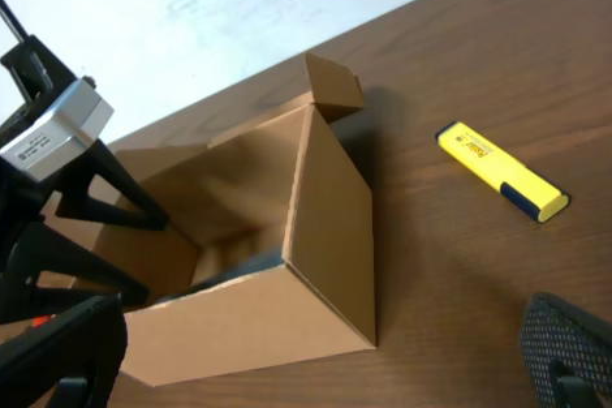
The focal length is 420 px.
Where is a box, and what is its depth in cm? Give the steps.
Pixel: (262, 192)
Endpoints: (95, 244), (370, 196)
Size in the image = √((370 - 95)² + (244 - 196)²) = 279 px
True size ≈ 21.6 cm
Depth = focal length · true size / size in the image = 420 · 21.6 / 279 = 32.5 cm
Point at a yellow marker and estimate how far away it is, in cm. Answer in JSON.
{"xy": [534, 194], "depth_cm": 25.2}
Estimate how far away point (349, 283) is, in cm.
25.2
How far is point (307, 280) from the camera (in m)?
0.209
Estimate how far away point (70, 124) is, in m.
0.202
